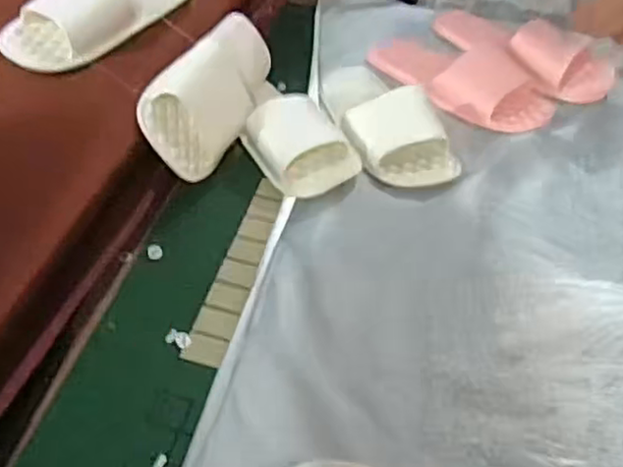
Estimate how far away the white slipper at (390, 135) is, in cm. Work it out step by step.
Opposite edges: (352, 66), (431, 188)
Real size across the line of sight ~ 16.4 cm
Size in the image = sqrt((431 - 352)**2 + (188 - 66)**2) = 145 px
Focal length ~ 670 px
Distance from the camera = focal length * real size / size in the image = 670 * 16.4 / 145 = 75.8 cm
